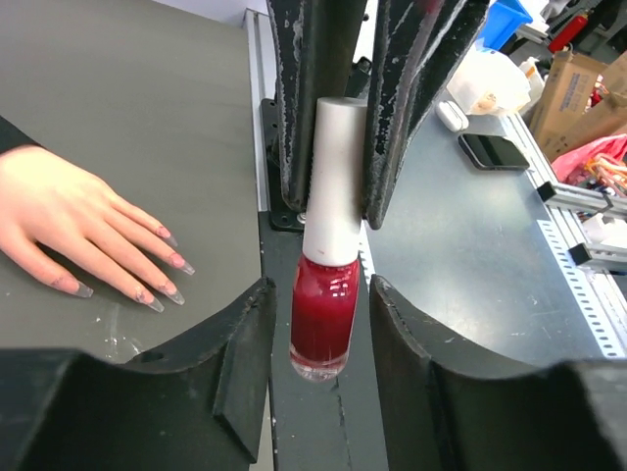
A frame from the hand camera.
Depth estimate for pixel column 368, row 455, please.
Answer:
About 31.7 cm from the camera.
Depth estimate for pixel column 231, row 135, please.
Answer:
About 45.1 cm from the camera.
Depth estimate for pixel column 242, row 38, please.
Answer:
About 56.3 cm from the camera.
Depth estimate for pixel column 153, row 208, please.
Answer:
About 36.1 cm from the camera.
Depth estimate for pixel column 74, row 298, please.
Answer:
About 29.3 cm from the camera.
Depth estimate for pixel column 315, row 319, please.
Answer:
About 10.9 cm from the camera.
